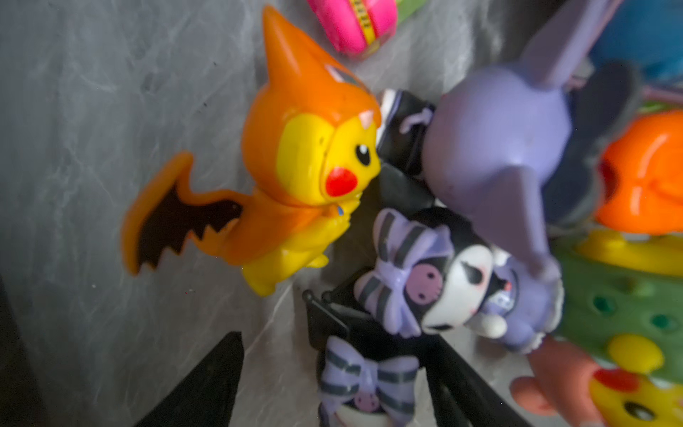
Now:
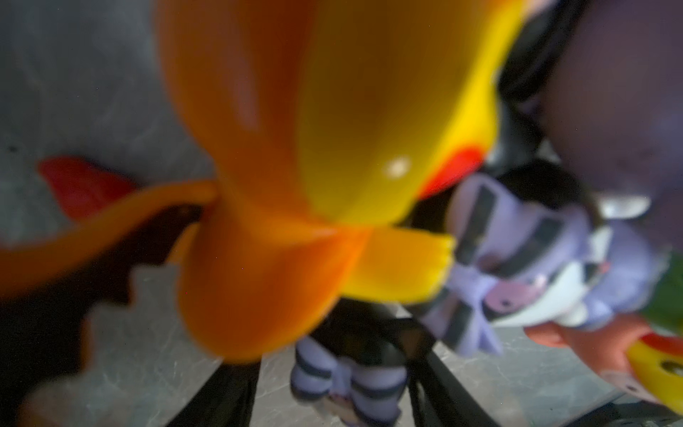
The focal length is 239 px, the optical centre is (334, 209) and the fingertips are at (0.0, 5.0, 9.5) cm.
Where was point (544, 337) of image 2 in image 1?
[528, 398]
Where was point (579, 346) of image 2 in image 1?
[555, 398]
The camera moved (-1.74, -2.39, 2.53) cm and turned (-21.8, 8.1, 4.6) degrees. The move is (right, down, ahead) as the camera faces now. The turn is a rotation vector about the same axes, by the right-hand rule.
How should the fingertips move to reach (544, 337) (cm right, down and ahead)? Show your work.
In image 1: (528, 398)
Lens distortion: small
Without the rotation = (528, 398) rotated by (21.8, -8.1, -4.6) degrees = (459, 260)
Shift in x = 459 - 544 = -85 px
Pixels from centre = 459 - 334 = 125 px
Depth = (focal length × move right - pixels from centre × move ahead) / shift = (239 × (-1.74) - 125 × 2.53) / (-85) = (-415.86 - 316.25) / (-85) = -732.11 / (-85) = 8.6 cm
Right of the camera ≈ 7.6 cm
Down from the camera ≈ 4.3 cm
Offset = (right, down, depth) - fingertips = (7.6, 4.3, 8.6) - (0.0, 5.0, 9.5) = (7.6, -0.7, -0.9) cm
Would closing now pinch that exact spot? no
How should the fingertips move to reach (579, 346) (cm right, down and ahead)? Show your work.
In image 1: (555, 398)
Lens distortion: small
Without the rotation = (555, 398) rotated by (21.8, -8.1, -4.6) degrees = (478, 258)
Shift in x = 478 - 579 = -101 px
Pixels from centre = 478 - 334 = 144 px
Depth = (focal length × move right - pixels from centre × move ahead) / shift = (239 × (-1.74) - 144 × 2.53) / (-101) = (-415.86 - 364.32) / (-101) = -780.18 / (-101) = 7.7 cm
Right of the camera ≈ 7.9 cm
Down from the camera ≈ 4.2 cm
Offset = (right, down, depth) - fingertips = (7.9, 4.2, 7.7) - (0.0, 5.0, 9.5) = (7.9, -0.8, -1.8) cm
Would closing now pinch that exact spot? no
